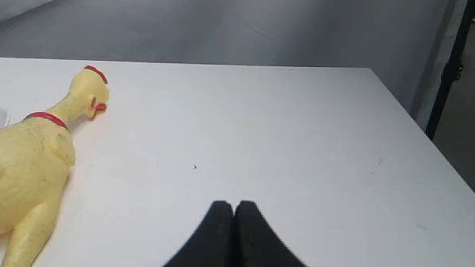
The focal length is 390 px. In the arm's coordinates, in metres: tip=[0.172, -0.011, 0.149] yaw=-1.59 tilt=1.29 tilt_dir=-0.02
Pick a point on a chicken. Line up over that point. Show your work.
Chicken: at (20, 177)
Where the gripper would land: below the image
Offset right in the image ≈ -0.163 m
Offset up in the image ≈ 0.160 m
Image right, in the arm's axes = (cos(yaw), sin(yaw)) = (cos(-1.59), sin(-1.59)) = (-0.019, -1.000)
Image up, in the arm's axes = (-sin(yaw), cos(yaw)) = (1.000, -0.019)
Move = offset right × image right + offset up × image up = -0.163 × (-0.019, -1.000) + 0.160 × (1.000, -0.019) = (0.163, 0.160) m
Goal = tip + move = (0.172, -0.011) + (0.163, 0.160) = (0.335, 0.149) m
Distance to move = √(0.163² + 0.160²) = 0.228 m
Already lined up (within 0.02 m)? 0.228 ≥ 0.02, so no
